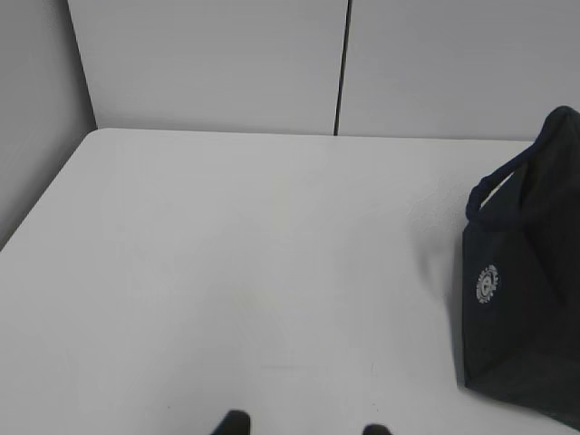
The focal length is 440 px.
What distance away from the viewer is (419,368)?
250 millimetres

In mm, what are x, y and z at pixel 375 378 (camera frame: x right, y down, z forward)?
(45, 95, 245)

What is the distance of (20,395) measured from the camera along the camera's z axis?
0.765 ft

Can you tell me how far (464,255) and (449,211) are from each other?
0.041 meters

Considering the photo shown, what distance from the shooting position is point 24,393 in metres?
0.234

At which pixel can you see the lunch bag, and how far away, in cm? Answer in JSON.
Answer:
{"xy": [531, 299], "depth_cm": 21.1}

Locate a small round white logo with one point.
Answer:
(488, 285)

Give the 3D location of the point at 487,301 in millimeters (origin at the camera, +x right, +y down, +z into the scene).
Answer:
(108, 54, 249)

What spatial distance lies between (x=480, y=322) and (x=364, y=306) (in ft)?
0.216

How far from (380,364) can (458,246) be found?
4.22 inches

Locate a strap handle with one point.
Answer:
[497, 220]

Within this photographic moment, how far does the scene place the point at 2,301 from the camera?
0.272 meters

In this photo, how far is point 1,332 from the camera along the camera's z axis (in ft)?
0.846

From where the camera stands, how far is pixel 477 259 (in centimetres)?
27.9

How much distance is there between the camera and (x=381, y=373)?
24.7 cm

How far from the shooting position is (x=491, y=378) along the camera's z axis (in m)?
0.229
